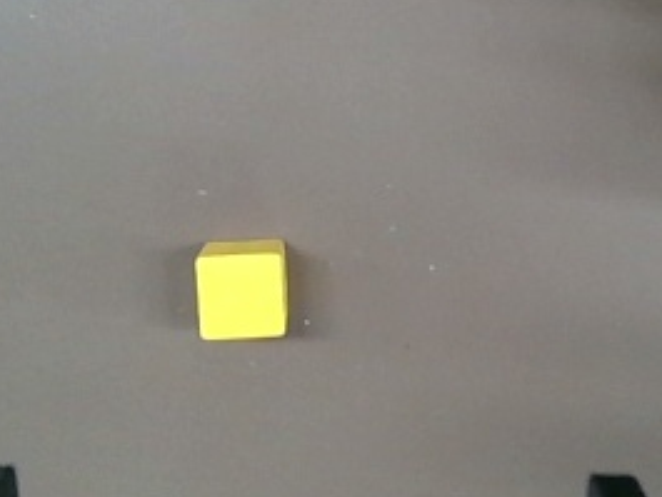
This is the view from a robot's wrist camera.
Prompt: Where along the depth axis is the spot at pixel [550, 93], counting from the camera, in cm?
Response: ~59.5 cm

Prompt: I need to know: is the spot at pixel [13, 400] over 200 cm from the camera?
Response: No

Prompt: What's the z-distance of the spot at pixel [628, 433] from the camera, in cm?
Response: ~63.4 cm

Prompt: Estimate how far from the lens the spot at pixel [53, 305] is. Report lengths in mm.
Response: ~625 mm

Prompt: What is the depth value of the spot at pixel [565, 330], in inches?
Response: ~24.5 in

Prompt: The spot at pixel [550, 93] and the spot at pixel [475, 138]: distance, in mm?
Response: ~55 mm

